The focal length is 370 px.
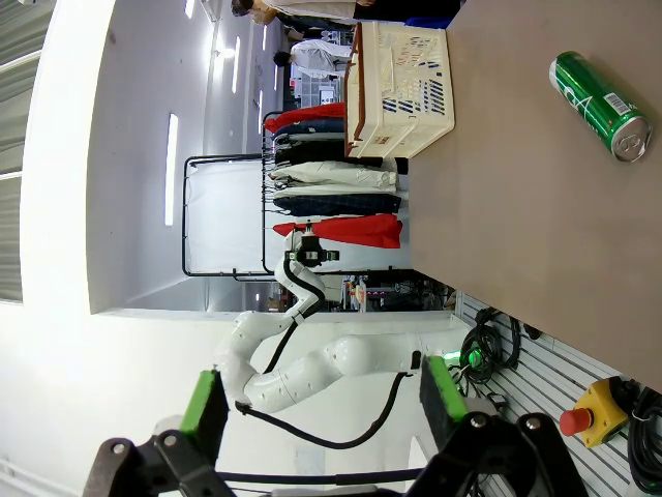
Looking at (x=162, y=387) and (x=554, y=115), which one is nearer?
(x=554, y=115)

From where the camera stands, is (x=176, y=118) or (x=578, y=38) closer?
(x=578, y=38)

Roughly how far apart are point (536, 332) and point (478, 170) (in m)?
0.34

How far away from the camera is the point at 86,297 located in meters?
1.97

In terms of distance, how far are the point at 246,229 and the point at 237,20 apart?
4.30m

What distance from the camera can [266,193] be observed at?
241.2 centimetres

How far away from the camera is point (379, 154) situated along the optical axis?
1038mm

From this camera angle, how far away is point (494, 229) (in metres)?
0.59

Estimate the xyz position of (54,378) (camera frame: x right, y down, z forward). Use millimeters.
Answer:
(-1936, 843, 1982)

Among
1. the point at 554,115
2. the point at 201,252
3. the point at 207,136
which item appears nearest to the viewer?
the point at 554,115

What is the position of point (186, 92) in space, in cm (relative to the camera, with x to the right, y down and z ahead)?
(-155.0, -177.7, 351.1)

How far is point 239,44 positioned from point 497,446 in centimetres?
650.3

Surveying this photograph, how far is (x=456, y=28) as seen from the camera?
2.159 ft

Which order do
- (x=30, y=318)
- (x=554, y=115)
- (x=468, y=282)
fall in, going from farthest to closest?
(x=30, y=318) → (x=468, y=282) → (x=554, y=115)

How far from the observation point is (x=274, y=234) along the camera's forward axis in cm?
256.5

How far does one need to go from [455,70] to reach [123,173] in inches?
98.57

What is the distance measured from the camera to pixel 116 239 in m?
2.37

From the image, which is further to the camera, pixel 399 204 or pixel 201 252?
pixel 201 252

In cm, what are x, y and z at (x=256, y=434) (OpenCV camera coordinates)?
(-46.1, 108.6, 207.9)

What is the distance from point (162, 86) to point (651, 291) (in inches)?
141.97

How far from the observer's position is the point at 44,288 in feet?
6.39

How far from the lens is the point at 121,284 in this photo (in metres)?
2.43

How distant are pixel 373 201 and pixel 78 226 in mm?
1846
